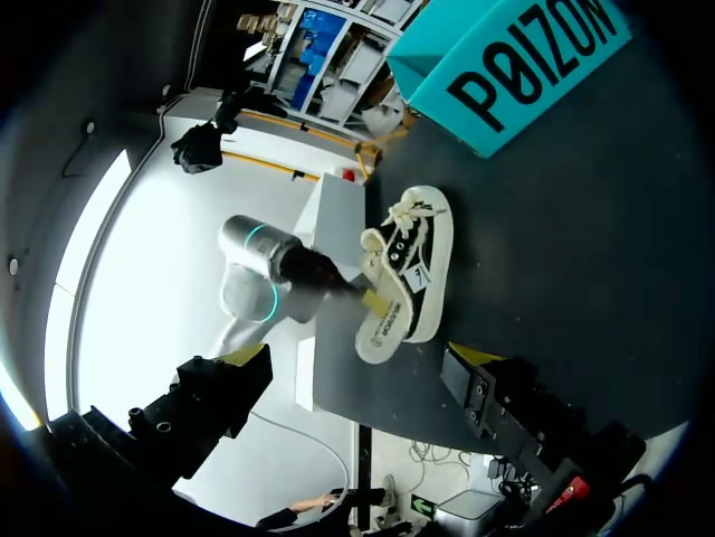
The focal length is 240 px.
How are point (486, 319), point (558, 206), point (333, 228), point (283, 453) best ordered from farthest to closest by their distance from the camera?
point (283, 453) → point (333, 228) → point (486, 319) → point (558, 206)

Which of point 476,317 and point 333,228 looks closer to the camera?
point 476,317

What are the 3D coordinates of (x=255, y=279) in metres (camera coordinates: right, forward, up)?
(-0.197, 0.418, -0.025)

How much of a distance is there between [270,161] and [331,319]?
6.956ft

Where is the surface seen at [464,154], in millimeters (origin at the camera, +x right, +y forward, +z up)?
(178, 342, 188)

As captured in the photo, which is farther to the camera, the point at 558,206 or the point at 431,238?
the point at 431,238

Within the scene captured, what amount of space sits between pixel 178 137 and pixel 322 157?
67.22 inches

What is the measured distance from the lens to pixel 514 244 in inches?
9.42

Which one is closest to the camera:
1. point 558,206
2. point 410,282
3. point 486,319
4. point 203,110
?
point 558,206

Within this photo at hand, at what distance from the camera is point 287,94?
2.13 m

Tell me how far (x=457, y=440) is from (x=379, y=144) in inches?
92.80

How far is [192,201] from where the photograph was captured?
160.5cm

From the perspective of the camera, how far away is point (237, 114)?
1.61 metres

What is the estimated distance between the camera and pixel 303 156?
221.4 centimetres

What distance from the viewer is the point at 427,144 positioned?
0.45 metres

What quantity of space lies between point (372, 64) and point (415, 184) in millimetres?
1831

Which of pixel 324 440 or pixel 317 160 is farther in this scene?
pixel 317 160

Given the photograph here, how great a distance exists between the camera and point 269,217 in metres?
1.89

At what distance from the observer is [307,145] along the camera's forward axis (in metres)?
2.12

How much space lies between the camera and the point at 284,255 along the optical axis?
396 mm

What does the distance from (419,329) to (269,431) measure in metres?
1.61

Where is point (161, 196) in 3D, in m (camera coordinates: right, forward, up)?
(-1.751, 1.475, 0.614)

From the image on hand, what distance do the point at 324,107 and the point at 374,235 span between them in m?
2.20
